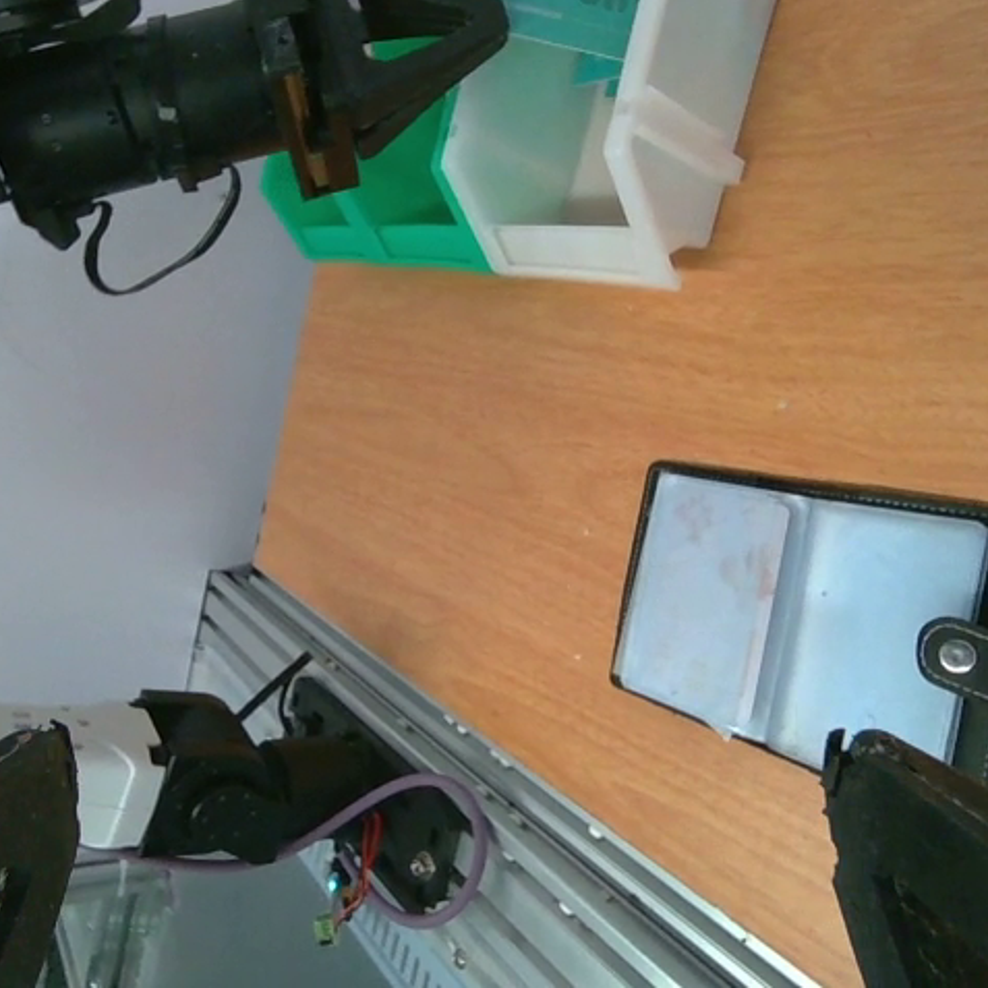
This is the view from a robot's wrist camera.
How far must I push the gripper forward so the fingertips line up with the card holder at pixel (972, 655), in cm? 12
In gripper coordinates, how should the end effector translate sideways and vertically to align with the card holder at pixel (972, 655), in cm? 15 to the right and 8 down
